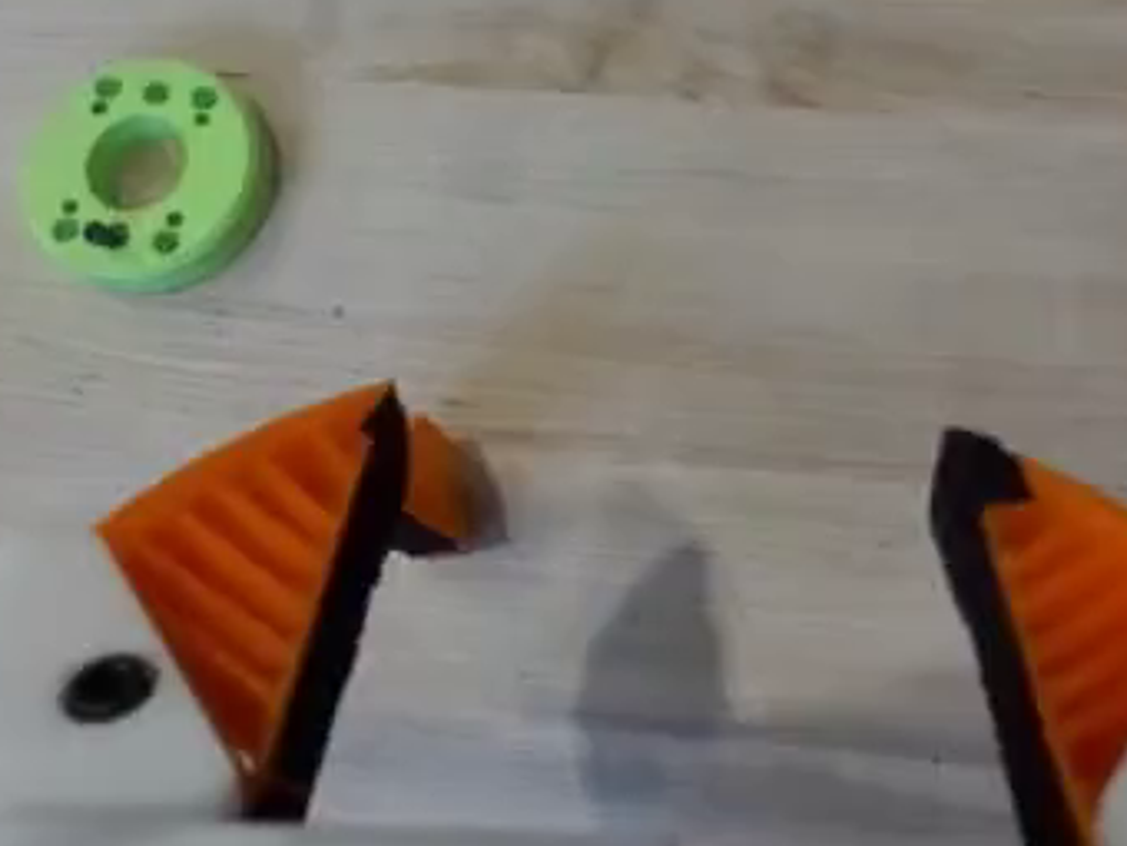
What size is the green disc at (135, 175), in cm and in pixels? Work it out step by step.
True size ≈ 9.1 cm
Edge pixels: (24, 175), (270, 175)
Apparent size = 270 − 24 = 246 px
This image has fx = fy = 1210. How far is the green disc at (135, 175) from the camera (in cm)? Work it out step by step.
Distance from the camera = focal length × true size ÷ apparent size = 1210 × 9.1 ÷ 246 = 44.8 cm
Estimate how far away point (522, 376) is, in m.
0.43
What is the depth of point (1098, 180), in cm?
43.2
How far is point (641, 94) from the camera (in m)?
0.46
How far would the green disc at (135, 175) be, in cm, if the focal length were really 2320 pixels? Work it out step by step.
Distance from the camera = focal length × true size ÷ apparent size = 2320 × 9.1 ÷ 246 = 85.8 cm
